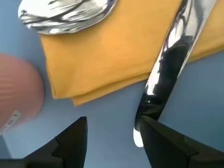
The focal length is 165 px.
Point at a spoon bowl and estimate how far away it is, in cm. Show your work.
Pixel: (66, 12)
Edges: (18, 17), (105, 17)
Size in pixels = 105 - 18 = 87 px
True size ≈ 5.4 cm
Depth = focal length * true size / size in pixels = 165 * 5.4 / 87 = 10.2 cm
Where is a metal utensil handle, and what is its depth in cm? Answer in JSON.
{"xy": [172, 66], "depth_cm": 9.3}
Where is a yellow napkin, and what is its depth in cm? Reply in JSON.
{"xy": [101, 56], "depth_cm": 10.2}
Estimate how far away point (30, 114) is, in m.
0.124
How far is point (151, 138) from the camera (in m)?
0.087
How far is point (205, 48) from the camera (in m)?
0.087
